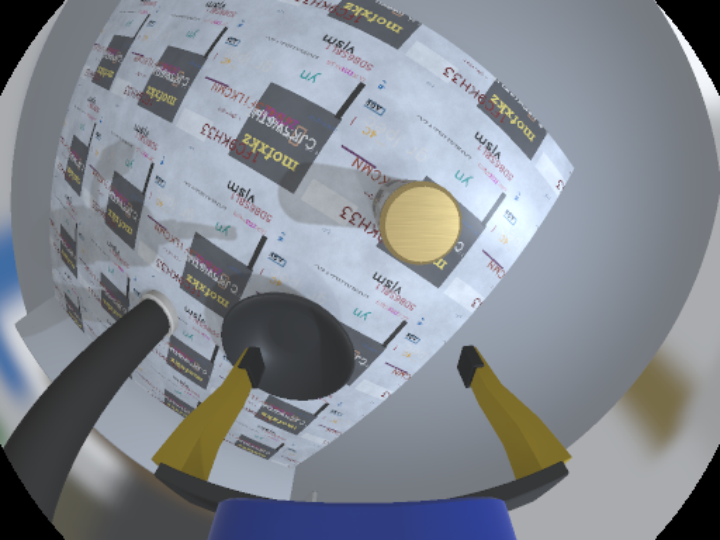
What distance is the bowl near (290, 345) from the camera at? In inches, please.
Estimated at 14.3 inches.

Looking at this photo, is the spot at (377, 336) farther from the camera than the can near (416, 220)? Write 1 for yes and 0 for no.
1

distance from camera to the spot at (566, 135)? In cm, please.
Roughly 81.9 centimeters.

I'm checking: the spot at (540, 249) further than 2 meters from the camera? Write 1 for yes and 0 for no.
0

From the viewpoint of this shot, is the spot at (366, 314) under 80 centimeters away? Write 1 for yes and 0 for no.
1

